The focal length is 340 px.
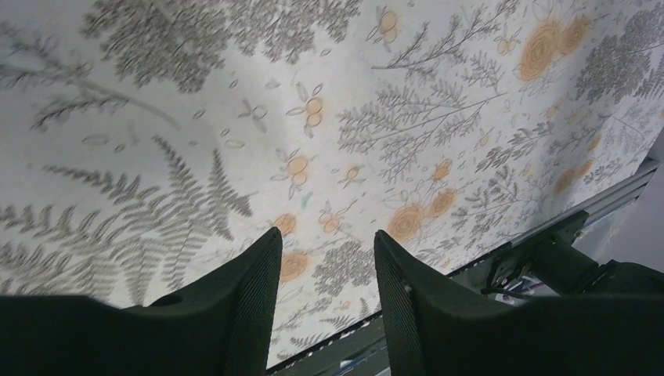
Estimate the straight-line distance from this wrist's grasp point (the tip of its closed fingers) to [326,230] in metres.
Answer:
0.094

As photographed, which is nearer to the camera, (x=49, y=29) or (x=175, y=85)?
(x=49, y=29)

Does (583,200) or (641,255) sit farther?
(641,255)

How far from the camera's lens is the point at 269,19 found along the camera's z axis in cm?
15.2

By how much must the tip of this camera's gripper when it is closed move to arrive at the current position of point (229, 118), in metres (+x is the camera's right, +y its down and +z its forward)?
(-0.050, -0.055, 0.017)

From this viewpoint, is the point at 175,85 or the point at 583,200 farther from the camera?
the point at 583,200

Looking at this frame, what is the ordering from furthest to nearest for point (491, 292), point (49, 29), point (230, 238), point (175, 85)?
point (491, 292) → point (230, 238) → point (175, 85) → point (49, 29)

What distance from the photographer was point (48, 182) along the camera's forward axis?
0.464 ft

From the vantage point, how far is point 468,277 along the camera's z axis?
16.11 inches

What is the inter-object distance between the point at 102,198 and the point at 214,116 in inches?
2.54

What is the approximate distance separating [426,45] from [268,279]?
0.168 metres

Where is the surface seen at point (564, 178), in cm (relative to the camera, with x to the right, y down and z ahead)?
(28.5, -1.6, 41.1)

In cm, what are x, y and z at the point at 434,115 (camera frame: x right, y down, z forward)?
(7.2, -5.4, 23.9)

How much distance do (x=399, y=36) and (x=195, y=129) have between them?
0.123 meters

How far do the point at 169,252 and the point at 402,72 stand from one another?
17.3 cm

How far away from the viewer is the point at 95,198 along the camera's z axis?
154mm

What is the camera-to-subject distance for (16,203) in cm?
13.9

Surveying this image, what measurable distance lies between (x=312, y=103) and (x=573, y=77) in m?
0.267

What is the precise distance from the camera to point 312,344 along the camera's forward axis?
314 millimetres

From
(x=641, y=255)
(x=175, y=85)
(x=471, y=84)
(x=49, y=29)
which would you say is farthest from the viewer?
(x=641, y=255)

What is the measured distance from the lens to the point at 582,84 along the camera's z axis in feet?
1.045

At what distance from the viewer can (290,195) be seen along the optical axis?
0.690 feet

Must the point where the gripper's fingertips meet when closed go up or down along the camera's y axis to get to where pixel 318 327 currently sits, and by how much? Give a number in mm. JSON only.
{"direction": "down", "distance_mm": 105}

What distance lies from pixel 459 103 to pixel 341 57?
4.30 inches

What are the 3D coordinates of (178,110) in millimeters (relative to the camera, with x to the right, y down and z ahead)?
(-71, -37, 153)

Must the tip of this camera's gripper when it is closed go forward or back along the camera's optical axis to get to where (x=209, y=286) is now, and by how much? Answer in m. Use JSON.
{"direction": "back", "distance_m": 0.066}

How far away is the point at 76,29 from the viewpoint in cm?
12.1
